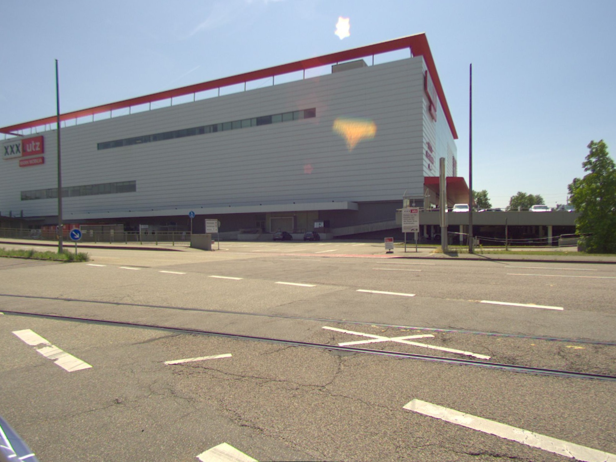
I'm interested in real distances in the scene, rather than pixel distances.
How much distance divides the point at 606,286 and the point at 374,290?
212 inches

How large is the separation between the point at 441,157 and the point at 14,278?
22382mm

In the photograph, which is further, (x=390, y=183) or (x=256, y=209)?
(x=256, y=209)

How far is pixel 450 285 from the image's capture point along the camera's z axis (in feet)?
31.8

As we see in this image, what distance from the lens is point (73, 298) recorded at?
9.03 metres

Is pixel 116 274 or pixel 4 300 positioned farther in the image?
pixel 116 274

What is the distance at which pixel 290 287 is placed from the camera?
32.3 ft

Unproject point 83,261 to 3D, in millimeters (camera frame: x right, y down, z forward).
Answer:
(-11733, 1544, 19893)

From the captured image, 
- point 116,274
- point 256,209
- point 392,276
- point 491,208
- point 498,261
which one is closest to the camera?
point 392,276

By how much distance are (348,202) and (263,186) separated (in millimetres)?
18696

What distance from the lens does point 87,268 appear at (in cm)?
1628

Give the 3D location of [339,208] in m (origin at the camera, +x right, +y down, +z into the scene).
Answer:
(4.80, -3.37, 59.17)

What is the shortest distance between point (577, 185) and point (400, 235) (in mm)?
37159

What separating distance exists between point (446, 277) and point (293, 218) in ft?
187

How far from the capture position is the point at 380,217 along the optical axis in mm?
62293

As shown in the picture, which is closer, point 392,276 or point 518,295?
point 518,295

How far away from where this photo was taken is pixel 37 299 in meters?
8.91

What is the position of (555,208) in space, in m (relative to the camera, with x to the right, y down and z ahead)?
(22.92, -1.99, 36.03)

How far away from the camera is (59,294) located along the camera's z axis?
962cm

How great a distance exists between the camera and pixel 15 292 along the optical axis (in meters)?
10.2

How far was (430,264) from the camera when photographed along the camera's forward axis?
53.6 ft

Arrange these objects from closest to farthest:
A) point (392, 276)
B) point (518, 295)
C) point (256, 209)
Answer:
1. point (518, 295)
2. point (392, 276)
3. point (256, 209)

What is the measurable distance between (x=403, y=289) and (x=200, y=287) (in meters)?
5.29
